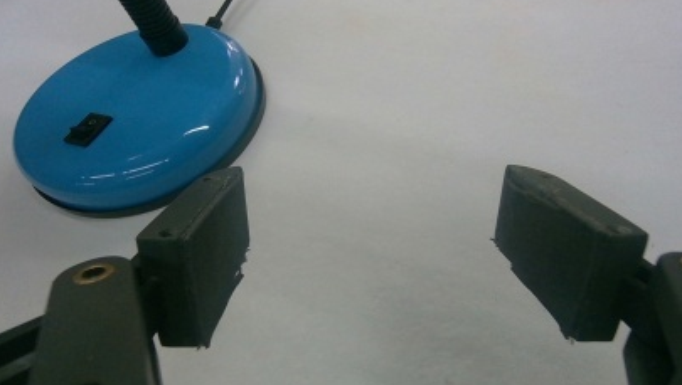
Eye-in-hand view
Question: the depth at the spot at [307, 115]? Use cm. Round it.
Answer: ~21 cm

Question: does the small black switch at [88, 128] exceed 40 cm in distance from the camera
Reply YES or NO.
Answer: NO

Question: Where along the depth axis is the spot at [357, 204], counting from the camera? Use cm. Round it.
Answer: ~17 cm

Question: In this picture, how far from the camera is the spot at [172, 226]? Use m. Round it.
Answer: ~0.07 m

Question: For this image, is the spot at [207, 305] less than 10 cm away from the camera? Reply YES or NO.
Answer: YES

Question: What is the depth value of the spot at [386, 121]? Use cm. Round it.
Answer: ~20 cm

